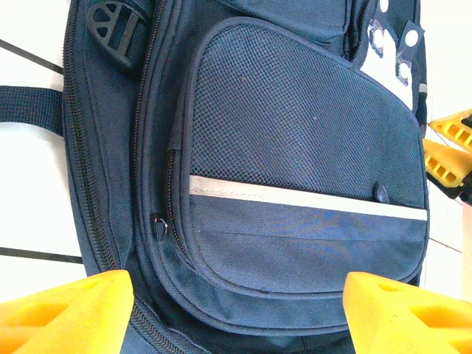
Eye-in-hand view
From the camera's view, which side of the gripper is the black plastic buckle not on, right or left?
=> right
Which side should I shove the black plastic buckle from, right or left, so it slides out of the frame across the more distant side edge?
=> left
